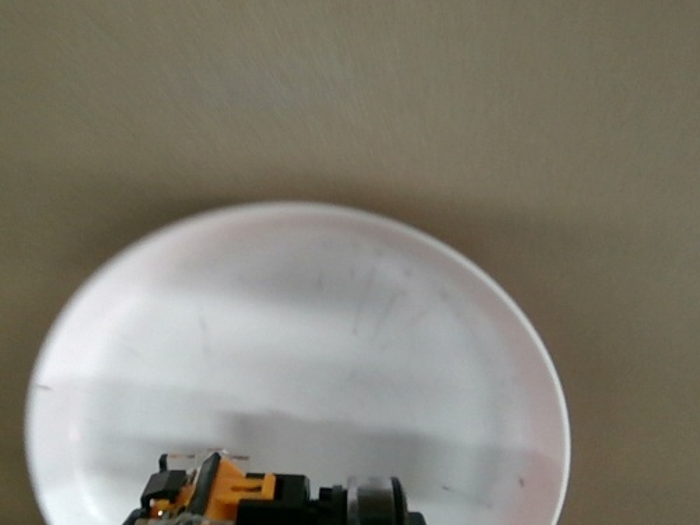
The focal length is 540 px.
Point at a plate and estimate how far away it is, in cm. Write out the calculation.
Position in the image: (311, 339)
Edges: (33, 372), (564, 409)
Apparent size = √((564 − 33)² + (409 − 372)²) = 532 px
Physical size ≈ 17.3 cm
Depth = focal length × physical size / apparent size = 540 × 17.3 / 532 = 17.6 cm
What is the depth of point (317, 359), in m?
0.191
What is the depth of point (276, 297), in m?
0.184
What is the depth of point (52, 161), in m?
0.174
